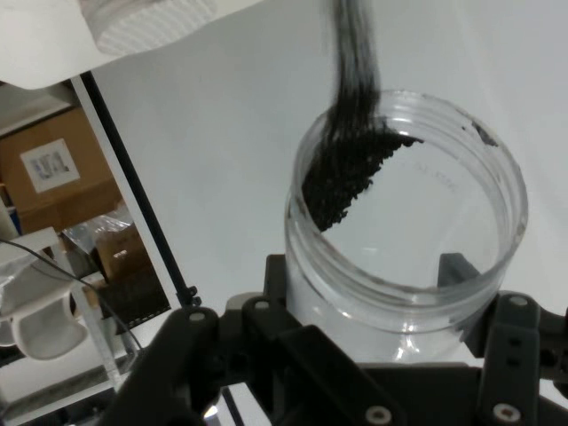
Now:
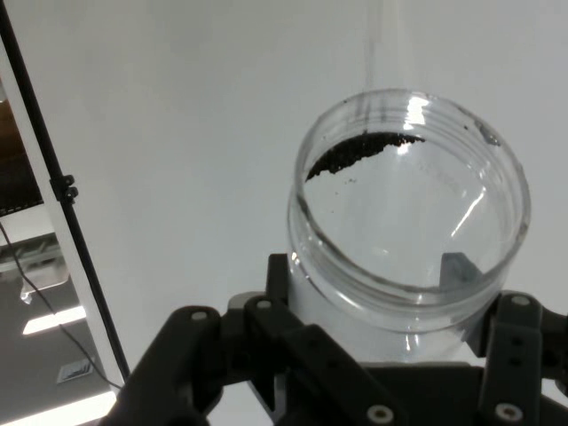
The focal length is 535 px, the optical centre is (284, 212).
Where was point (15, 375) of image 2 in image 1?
out of view
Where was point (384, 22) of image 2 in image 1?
[468, 89]
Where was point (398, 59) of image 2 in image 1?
[489, 121]
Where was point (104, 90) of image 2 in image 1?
[213, 200]
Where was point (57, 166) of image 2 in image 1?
[181, 278]
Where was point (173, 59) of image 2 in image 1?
[270, 163]
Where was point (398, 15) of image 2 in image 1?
[481, 80]
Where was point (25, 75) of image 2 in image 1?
[146, 203]
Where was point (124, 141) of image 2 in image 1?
[236, 244]
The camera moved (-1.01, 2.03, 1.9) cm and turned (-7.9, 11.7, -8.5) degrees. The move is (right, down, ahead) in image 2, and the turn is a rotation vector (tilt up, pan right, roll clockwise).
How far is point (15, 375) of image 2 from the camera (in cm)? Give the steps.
Same point in image 1: out of view, so can't triangulate
Estimated depth ≈ 202.9 cm
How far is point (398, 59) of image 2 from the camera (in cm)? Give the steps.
Same point in image 1: (489, 121)
Lens distortion: small
Corrected for the turn = (489, 121) rotated by (7.9, -11.7, 8.5) degrees = (392, 73)
Shift in y = 73 − 59 = 14 px
Pixels from centre = 73 − 212 = -139 px
Depth = (focal length × move down − pixels from centre × move ahead) ÷ shift = (535 × 2.03 − (-139) × 1.9) ÷ 14 = (1086.05 − (-264.1)) ÷ 14 = 1350.15 ÷ 14 = 96.4 cm
